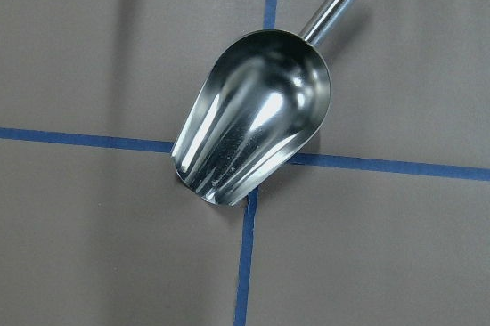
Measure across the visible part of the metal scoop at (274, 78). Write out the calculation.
Actual span: about 9.2 cm
Edges: (223, 53), (328, 106)
Span in the image = sqrt((328 - 223)^2 + (106 - 53)^2) = 118 px
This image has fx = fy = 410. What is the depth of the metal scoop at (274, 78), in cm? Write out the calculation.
Depth = focal length * actual span / span in the image = 410 * 9.2 / 118 = 32.0 cm
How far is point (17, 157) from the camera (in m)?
0.378
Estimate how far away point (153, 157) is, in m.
0.367
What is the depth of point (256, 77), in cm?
33.2
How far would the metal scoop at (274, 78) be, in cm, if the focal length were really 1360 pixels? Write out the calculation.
Depth = focal length * actual span / span in the image = 1360 * 9.2 / 118 = 106.0 cm
